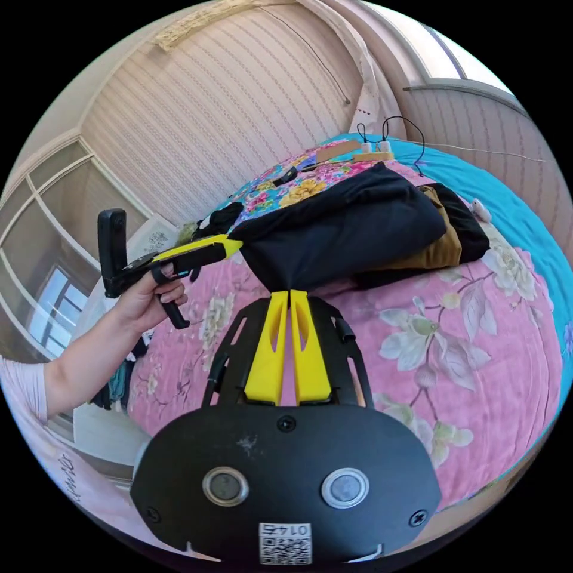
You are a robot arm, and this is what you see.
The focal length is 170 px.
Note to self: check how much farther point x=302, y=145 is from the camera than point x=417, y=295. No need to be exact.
With point x=417, y=295 set to zero depth, point x=302, y=145 sits at 912 millimetres.
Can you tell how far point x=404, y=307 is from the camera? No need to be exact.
The image puts point x=404, y=307 at a depth of 209 millimetres.
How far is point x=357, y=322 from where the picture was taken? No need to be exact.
Relative to the camera, point x=357, y=322 sits at a depth of 237 millimetres.
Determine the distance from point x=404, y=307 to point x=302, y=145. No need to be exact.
Point x=404, y=307 and point x=302, y=145 are 1582 millimetres apart.
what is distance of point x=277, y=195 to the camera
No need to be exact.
The scene depth at point x=277, y=195 is 714 millimetres.
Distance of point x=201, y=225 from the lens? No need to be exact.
From where the picture was taken, point x=201, y=225 is about 1141 millimetres away.
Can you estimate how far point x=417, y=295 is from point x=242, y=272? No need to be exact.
The direct distance between point x=242, y=272 and point x=417, y=295 works out to 437 millimetres.
